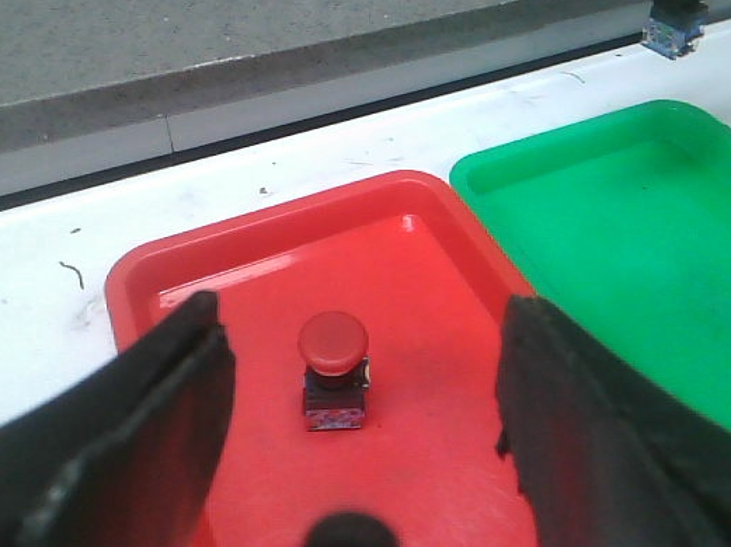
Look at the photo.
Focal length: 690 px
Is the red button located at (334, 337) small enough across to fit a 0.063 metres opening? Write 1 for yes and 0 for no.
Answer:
1
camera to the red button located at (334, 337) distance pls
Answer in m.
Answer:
0.375 metres
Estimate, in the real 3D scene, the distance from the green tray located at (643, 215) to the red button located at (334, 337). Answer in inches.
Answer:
12.2 inches
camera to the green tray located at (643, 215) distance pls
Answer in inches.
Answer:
22.1 inches
